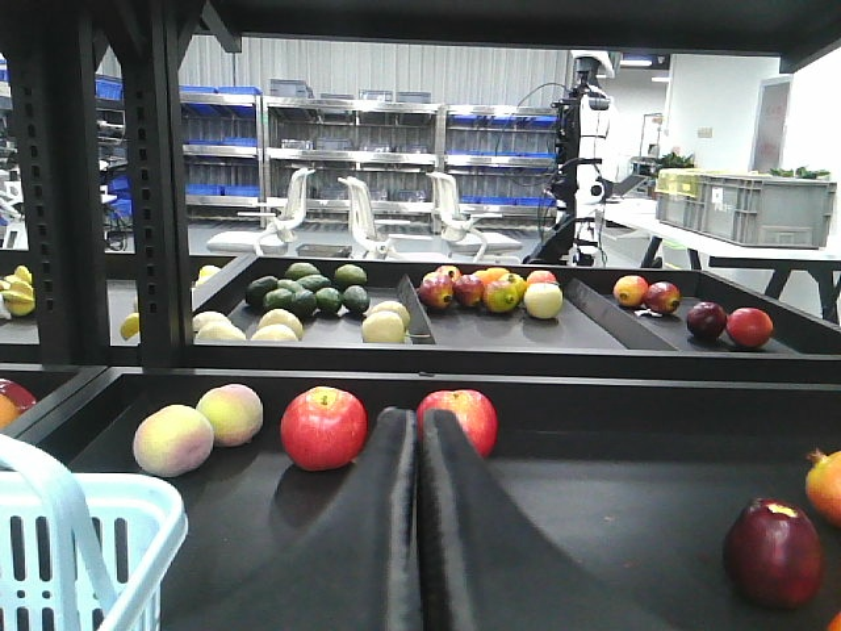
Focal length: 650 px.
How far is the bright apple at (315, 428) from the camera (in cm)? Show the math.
True size ~ 9.7 cm
Endpoints: (280, 428), (367, 428)
Apparent size = 367 - 280 = 87 px
Depth = focal length * true size / apparent size = 650 * 9.7 / 87 = 72.5 cm
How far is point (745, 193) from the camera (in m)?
2.095
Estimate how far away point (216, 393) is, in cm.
78.6
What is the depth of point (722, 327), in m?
1.271
